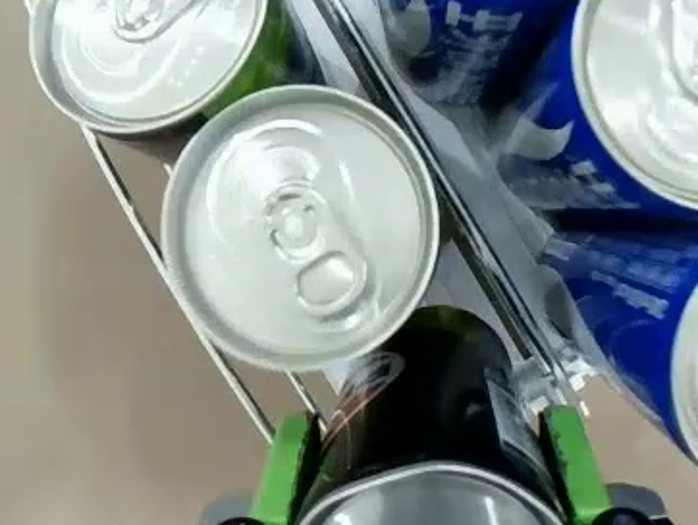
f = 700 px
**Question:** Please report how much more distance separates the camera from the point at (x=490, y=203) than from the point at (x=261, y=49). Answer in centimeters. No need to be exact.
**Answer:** 11

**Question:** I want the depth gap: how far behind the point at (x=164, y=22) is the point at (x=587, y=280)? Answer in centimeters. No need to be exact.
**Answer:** 5

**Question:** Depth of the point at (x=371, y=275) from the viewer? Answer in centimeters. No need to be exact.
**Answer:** 13

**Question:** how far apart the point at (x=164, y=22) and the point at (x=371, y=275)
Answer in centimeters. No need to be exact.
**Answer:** 6

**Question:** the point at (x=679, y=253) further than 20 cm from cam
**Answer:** nope

